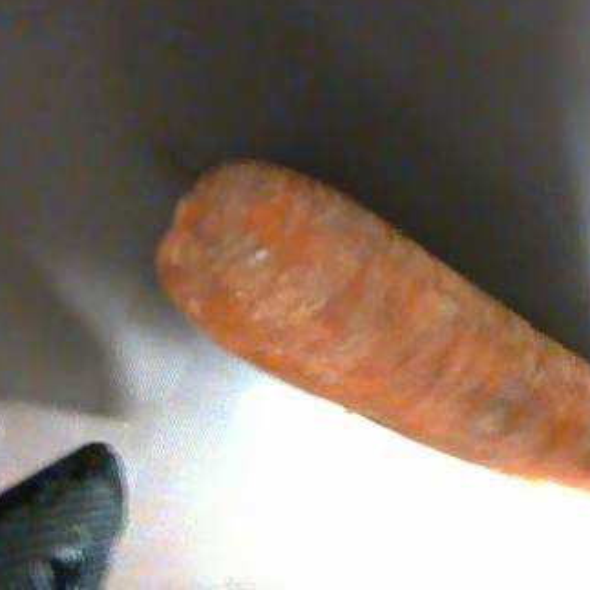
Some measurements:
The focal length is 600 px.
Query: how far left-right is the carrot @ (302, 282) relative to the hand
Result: Left: 9 millimeters.
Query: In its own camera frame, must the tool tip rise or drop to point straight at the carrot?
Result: Up.
